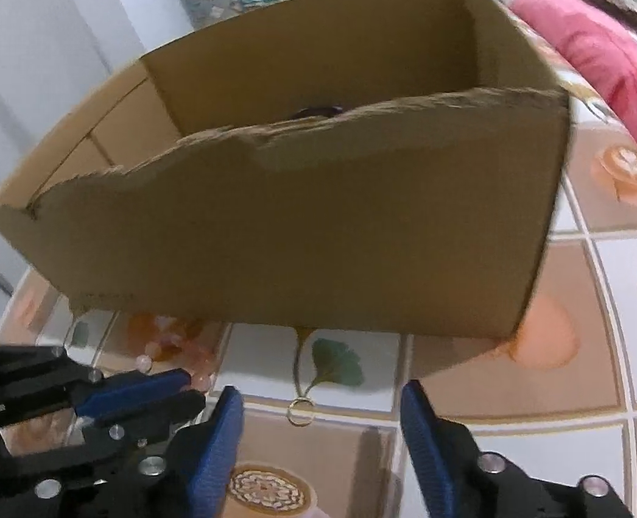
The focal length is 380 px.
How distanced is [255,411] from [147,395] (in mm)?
53

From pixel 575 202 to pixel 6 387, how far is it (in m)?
0.309

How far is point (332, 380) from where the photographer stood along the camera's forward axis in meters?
0.161

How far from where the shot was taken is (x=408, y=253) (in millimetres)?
121

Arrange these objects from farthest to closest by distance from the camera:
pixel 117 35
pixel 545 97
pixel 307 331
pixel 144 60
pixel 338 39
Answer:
pixel 117 35
pixel 144 60
pixel 338 39
pixel 307 331
pixel 545 97

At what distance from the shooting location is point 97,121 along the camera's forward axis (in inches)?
10.24

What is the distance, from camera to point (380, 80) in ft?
0.918

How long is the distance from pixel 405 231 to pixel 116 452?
13.3cm

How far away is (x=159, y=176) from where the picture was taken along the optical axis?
0.376 ft

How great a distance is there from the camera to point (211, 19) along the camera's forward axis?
1.606 meters

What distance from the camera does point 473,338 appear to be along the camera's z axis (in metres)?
0.154

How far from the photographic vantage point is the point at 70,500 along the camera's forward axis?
55 mm

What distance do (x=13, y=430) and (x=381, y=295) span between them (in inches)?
11.12

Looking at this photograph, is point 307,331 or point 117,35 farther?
point 117,35

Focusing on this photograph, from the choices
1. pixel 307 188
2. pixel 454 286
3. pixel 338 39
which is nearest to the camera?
pixel 307 188

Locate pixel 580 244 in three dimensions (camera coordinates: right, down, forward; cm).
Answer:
(13.6, -1.2, 16.1)

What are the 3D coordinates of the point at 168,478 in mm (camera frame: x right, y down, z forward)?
(-33, 47, 66)

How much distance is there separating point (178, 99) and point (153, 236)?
251 millimetres

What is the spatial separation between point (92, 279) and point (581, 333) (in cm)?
26.2

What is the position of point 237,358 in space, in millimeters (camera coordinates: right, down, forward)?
(-41, 50, 182)

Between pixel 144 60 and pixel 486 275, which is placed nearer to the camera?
pixel 486 275

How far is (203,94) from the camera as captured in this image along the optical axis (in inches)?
12.78

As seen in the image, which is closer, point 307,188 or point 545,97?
point 545,97
